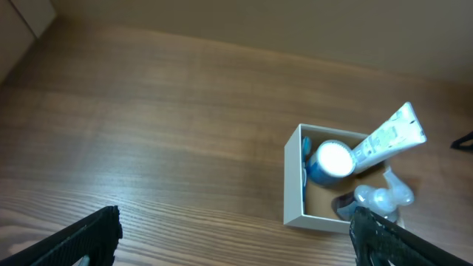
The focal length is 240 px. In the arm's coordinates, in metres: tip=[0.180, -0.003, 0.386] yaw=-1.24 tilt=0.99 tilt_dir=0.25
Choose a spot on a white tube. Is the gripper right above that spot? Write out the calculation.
White tube: at (400, 135)
Where the gripper would land: (210, 260)
Error right in the image ≈ 0.313 m
Error up in the image ≈ 0.188 m
Image right, in the arm's axes = (cos(yaw), sin(yaw)) = (cos(-1.24), sin(-1.24)) = (0.325, -0.946)
Image up, in the arm's axes = (-sin(yaw), cos(yaw)) = (0.946, 0.325)
Move = error right · image right + error up · image up = 0.313 · (0.325, -0.946) + 0.188 · (0.946, 0.325) = (0.280, -0.235) m
New position = tip + move = (0.180, -0.003) + (0.280, -0.235) = (0.460, -0.238) m
Length of the move = √(0.280² + (-0.235)²) = 0.366 m
Lined up (within 0.02 m)? 0.366 ≥ 0.02, so no
